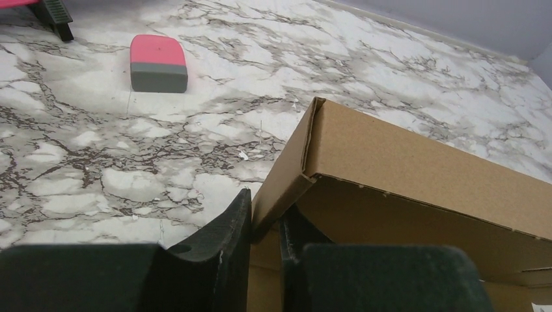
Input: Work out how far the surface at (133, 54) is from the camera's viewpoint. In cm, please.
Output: 22 cm
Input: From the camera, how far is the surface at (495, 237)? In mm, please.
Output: 129 mm
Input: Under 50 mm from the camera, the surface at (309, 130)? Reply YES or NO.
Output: NO
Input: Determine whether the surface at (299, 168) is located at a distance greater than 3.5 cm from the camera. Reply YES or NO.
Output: YES
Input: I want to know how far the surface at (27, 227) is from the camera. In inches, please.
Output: 6 in
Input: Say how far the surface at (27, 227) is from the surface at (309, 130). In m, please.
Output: 0.17 m
